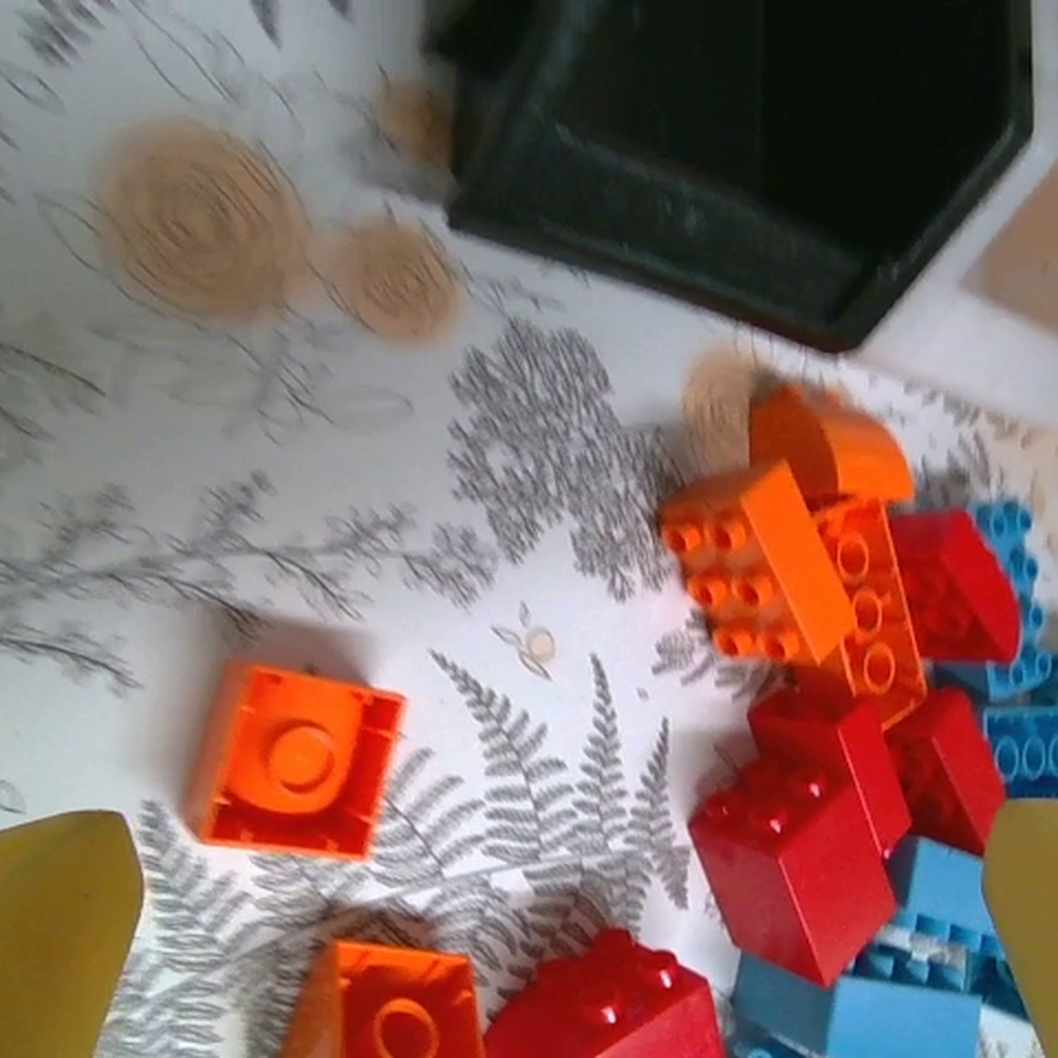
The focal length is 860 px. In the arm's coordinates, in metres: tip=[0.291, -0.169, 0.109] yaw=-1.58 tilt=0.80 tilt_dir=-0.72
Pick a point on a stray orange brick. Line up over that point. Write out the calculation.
Stray orange brick: pixel (296, 754)
Spot straight below the gripper: (322, 761)
Offset right in the picture ≈ -0.005 m
Offset up in the picture ≈ 0.001 m
Picture right, in the arm's axes = (cos(yaw), sin(yaw)) = (cos(-1.58), sin(-1.58)) = (-0.009, -1.000)
Picture up, in the arm's axes = (-sin(yaw), cos(yaw)) = (1.000, -0.009)
Move = offset right × picture right + offset up × picture up = -0.005 × (-0.009, -1.000) + 0.001 × (1.000, -0.009) = (0.001, 0.005) m
New position = tip + move = (0.291, -0.169) + (0.001, 0.005) = (0.292, -0.164) m
Length of the move = √(0.001² + 0.005²) = 0.005 m
Already lined up (within 0.02 m)? 0.005 < 0.02, so yes
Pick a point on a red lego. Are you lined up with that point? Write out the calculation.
Red lego: pixel (622, 1001)
Spot straight below the gripper: (322, 761)
Offset right in the picture ≈ 0.064 m
Offset up in the picture ≈ -0.054 m
Picture right, in the arm's axes = (cos(yaw), sin(yaw)) = (cos(-1.58), sin(-1.58)) = (-0.009, -1.000)
Picture up, in the arm's axes = (-sin(yaw), cos(yaw)) = (1.000, -0.009)
Move = offset right × picture right + offset up × picture up = 0.064 × (-0.009, -1.000) + (-0.054) × (1.000, -0.009) = (-0.055, -0.064) m
New position = tip + move = (0.291, -0.169) + (-0.055, -0.064) = (0.236, -0.233) m
Length of the move = √((-0.055)² + (-0.064)²) = 0.084 m
Lined up (within 0.02 m)? 0.084 ≥ 0.02, so no
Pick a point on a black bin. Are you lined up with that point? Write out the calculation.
Black bin: pixel (754, 159)
Spot straight below the gripper: (322, 761)
Offset right in the picture ≈ 0.129 m
Offset up in the picture ≈ 0.162 m
Picture right, in the arm's axes = (cos(yaw), sin(yaw)) = (cos(-1.58), sin(-1.58)) = (-0.009, -1.000)
Picture up, in the arm's axes = (-sin(yaw), cos(yaw)) = (1.000, -0.009)
Move = offset right × picture right + offset up × picture up = 0.129 × (-0.009, -1.000) + 0.162 × (1.000, -0.009) = (0.161, -0.130) m
New position = tip + move = (0.291, -0.169) + (0.161, -0.130) = (0.452, -0.299) m
Length of the move = √(0.161² + (-0.130)²) = 0.207 m
Lined up (within 0.02 m)? 0.207 ≥ 0.02, so no
